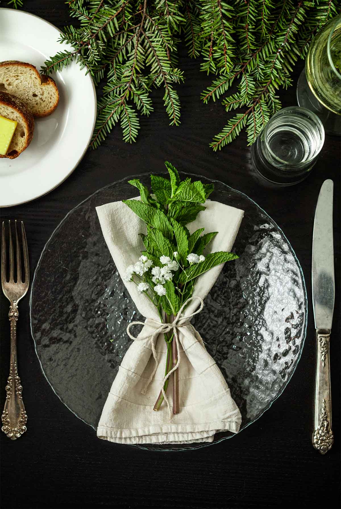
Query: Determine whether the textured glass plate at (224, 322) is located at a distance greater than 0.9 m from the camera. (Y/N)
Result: N
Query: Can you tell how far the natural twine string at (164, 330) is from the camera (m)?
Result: 0.455 m
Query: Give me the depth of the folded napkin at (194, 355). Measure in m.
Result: 0.455 m
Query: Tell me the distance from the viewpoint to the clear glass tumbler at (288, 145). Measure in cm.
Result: 50.7 cm
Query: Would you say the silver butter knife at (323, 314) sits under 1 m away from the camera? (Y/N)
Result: Y
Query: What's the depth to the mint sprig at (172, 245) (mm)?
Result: 444 mm
